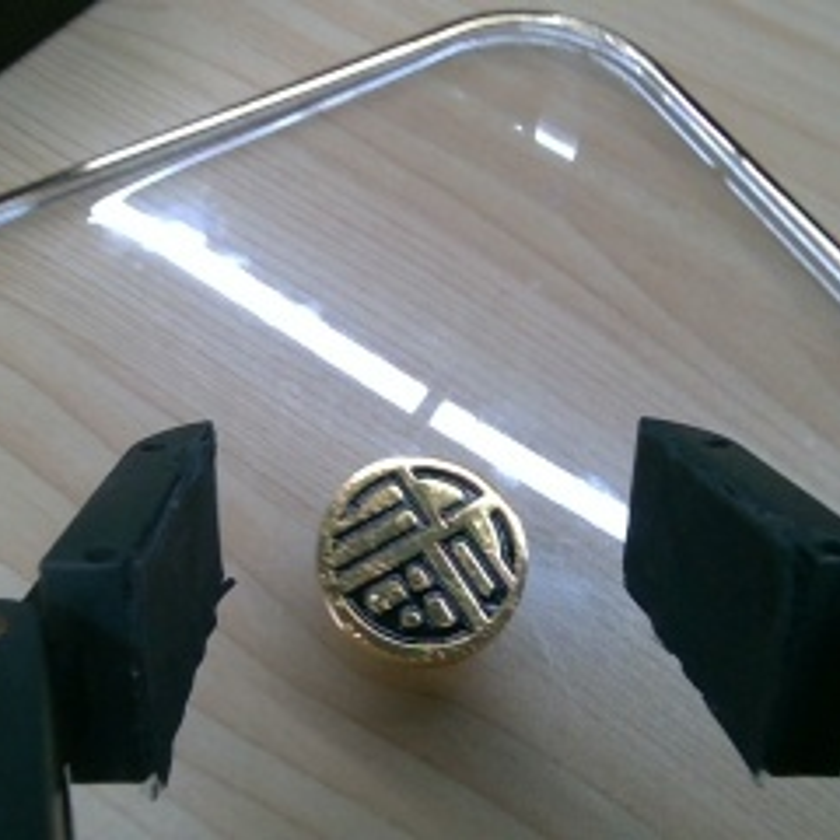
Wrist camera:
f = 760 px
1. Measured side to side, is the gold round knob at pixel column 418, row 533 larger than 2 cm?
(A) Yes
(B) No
A
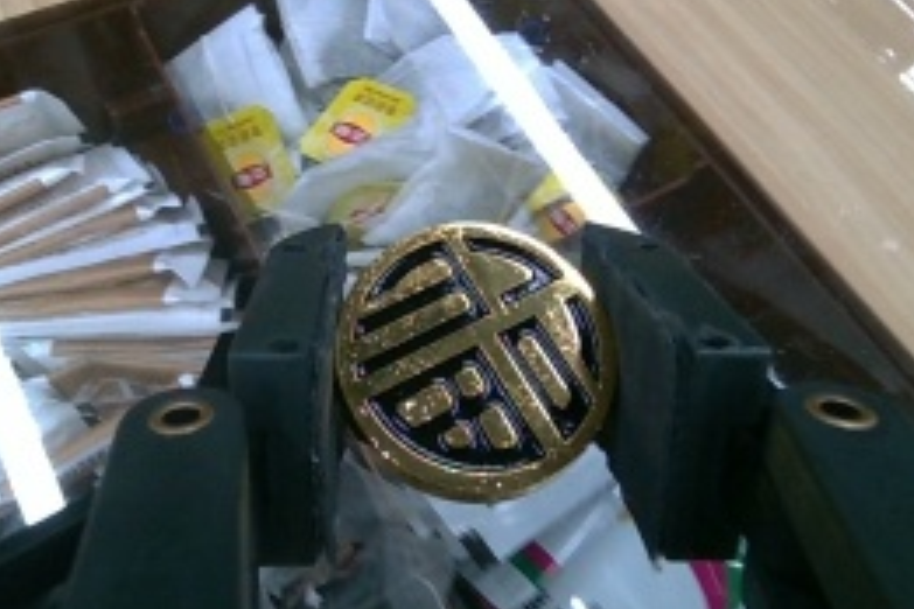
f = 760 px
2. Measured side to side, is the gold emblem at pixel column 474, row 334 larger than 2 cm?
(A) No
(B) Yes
B
